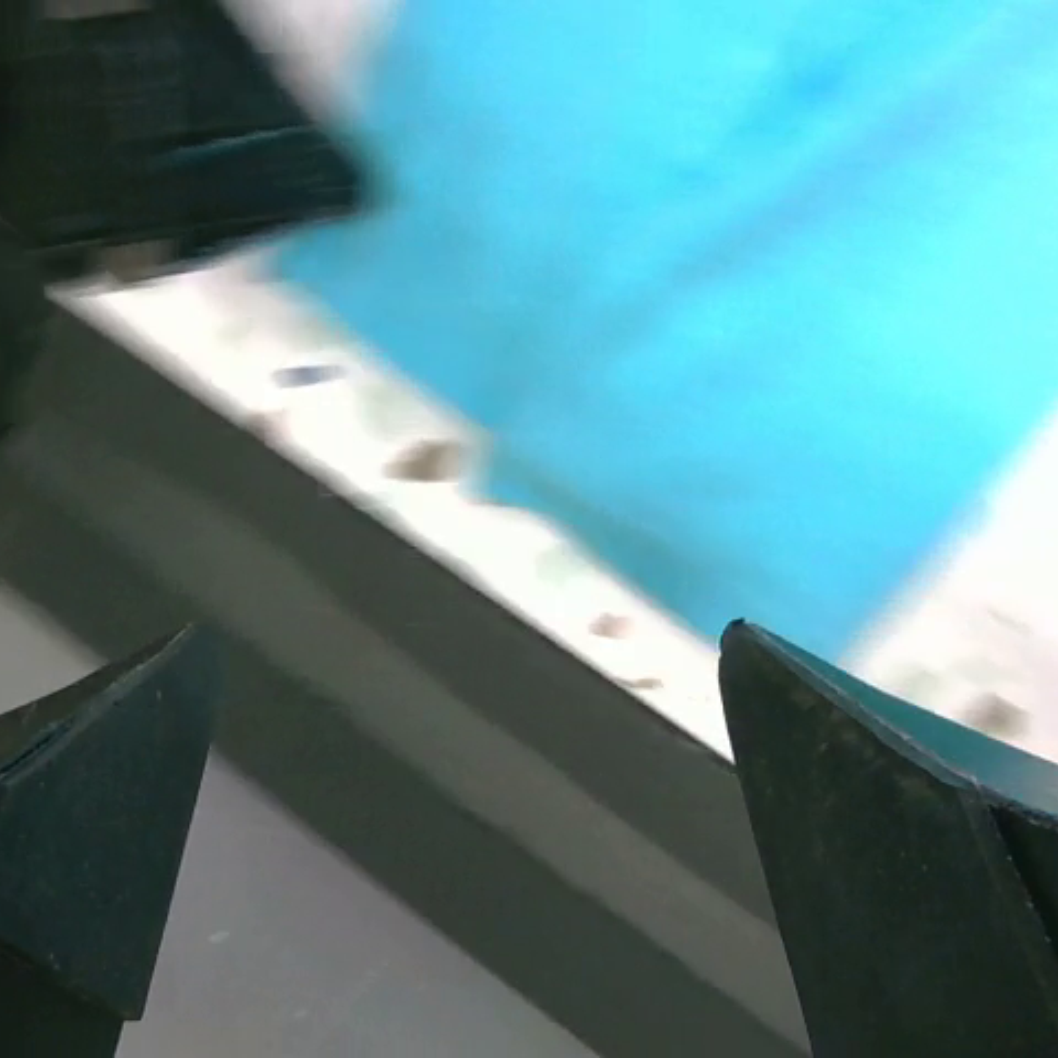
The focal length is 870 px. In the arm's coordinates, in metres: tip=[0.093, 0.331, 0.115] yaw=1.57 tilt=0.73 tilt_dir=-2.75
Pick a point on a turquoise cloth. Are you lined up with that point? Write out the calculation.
Turquoise cloth: at (759, 270)
Going straight down, the gripper lands at: (593, 531)
Gap right in the image: about 0.042 m
Gap up in the image: about 0.070 m
Image right, in the arm's axes = (cos(yaw), sin(yaw)) = (cos(1.57), sin(1.57)) = (0.001, 1.000)
Image up, in the arm's axes = (-sin(yaw), cos(yaw)) = (-1.000, 0.001)
Move = gap right * image right + gap up * image up = 0.042 * (0.001, 1.000) + 0.070 * (-1.000, 0.001) = (-0.070, 0.042) m
Goal = tip + move = (0.093, 0.331) + (-0.070, 0.042) = (0.023, 0.373) m
Distance to move = sqrt((-0.070)^2 + 0.042^2) = 0.082 m
Lined up (within 0.02 m)? 0.082 >= 0.02, so no
